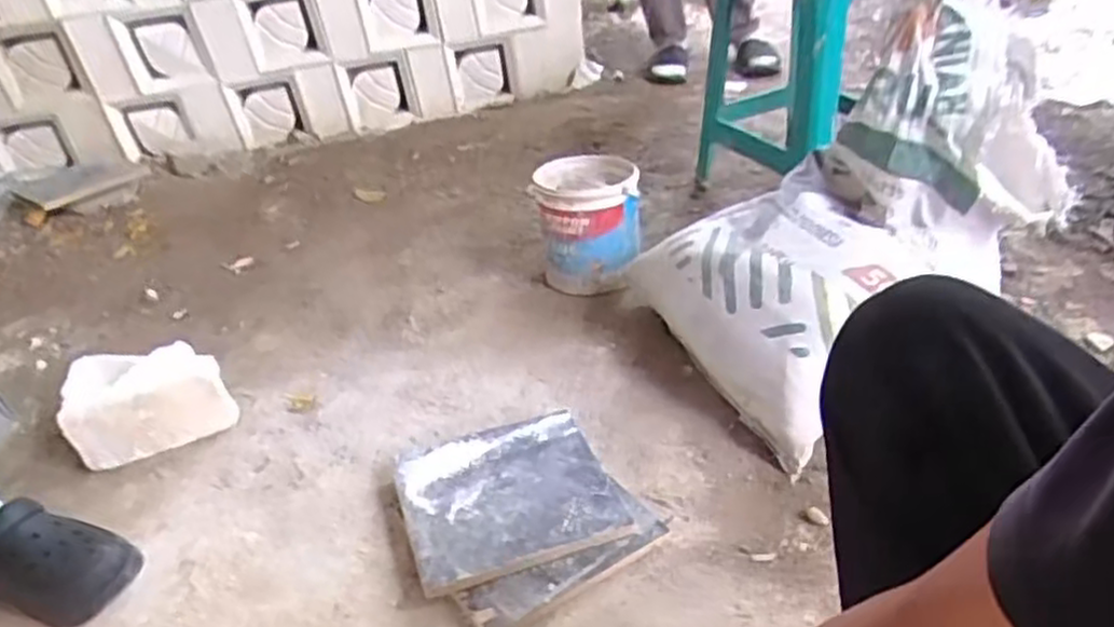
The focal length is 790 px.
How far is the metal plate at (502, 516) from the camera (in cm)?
99.9
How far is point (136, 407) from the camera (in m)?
1.107
